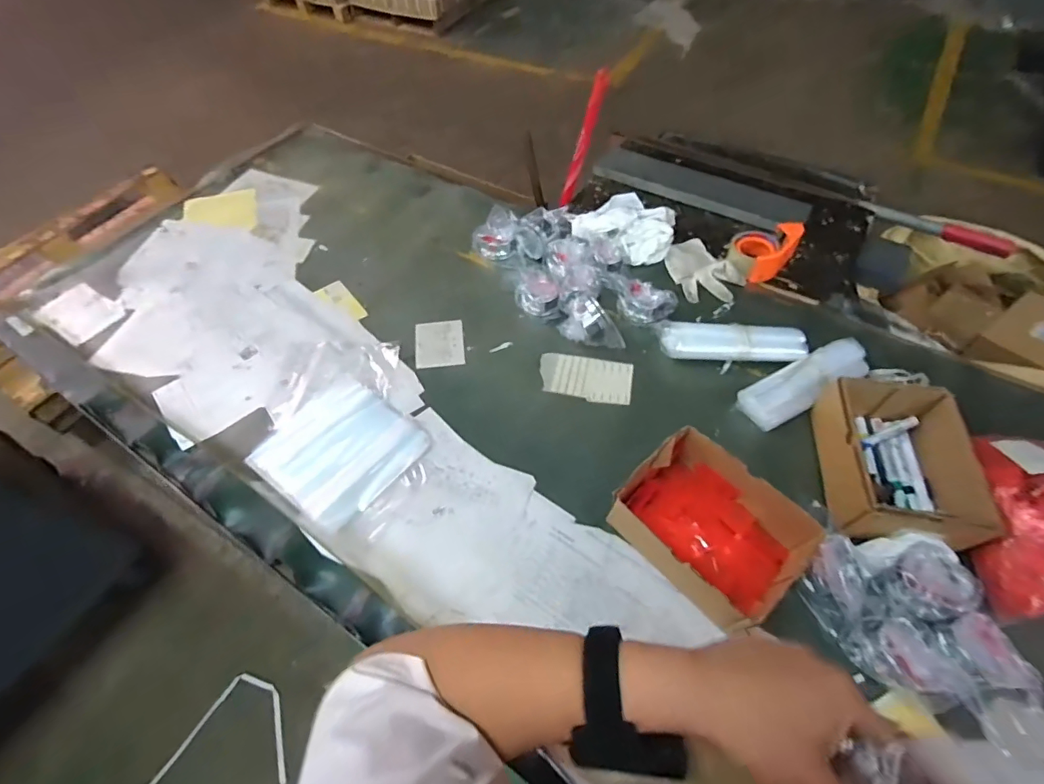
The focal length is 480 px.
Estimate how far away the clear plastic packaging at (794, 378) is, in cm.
75.2
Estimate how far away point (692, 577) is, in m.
0.569
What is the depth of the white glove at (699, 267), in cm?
92.2
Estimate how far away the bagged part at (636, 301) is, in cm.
87.1
